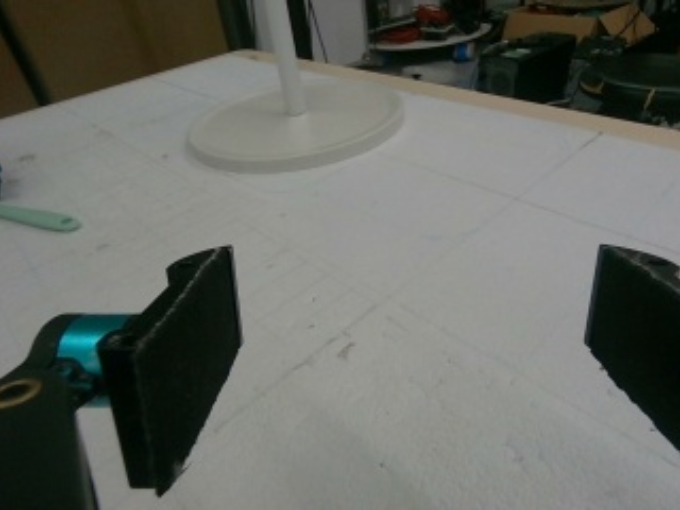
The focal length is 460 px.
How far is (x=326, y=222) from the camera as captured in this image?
305mm

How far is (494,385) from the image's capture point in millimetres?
186

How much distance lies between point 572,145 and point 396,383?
0.259 meters

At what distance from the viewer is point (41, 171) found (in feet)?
1.465

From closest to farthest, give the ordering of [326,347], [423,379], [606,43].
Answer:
[423,379] → [326,347] → [606,43]

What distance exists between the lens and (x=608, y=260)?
9.3 cm

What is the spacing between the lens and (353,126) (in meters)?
0.405

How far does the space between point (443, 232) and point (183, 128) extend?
33.7 centimetres

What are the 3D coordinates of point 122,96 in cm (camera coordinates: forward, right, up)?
(63.5, -29.2, 21.3)

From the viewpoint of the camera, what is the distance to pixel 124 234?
1.080 ft

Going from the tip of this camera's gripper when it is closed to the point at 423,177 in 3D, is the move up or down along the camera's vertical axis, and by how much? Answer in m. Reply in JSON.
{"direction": "up", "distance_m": 0.063}

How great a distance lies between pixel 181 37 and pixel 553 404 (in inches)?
66.42

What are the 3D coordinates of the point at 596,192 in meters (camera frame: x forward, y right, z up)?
(0.291, 0.167, 0.041)

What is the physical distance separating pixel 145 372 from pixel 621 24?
234.1 centimetres

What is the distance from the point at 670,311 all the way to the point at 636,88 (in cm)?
112.7

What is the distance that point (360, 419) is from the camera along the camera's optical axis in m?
0.183

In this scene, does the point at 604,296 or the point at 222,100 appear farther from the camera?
the point at 222,100

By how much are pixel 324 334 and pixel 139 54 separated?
1555 mm

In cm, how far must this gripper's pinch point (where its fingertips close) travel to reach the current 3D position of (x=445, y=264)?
14.8

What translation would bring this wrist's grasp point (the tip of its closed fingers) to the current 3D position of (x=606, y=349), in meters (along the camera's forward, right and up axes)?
(-0.016, 0.042, -0.014)

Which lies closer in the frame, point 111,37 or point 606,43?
point 111,37

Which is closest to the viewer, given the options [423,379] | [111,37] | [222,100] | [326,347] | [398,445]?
[398,445]

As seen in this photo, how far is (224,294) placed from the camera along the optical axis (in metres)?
0.098

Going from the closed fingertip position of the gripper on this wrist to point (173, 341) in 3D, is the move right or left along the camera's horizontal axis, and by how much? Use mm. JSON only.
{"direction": "left", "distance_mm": 42}

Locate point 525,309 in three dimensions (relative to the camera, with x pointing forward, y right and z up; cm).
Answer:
(21.8, 9.0, -2.6)

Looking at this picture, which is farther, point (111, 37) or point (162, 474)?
point (111, 37)

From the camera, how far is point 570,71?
155.3 centimetres
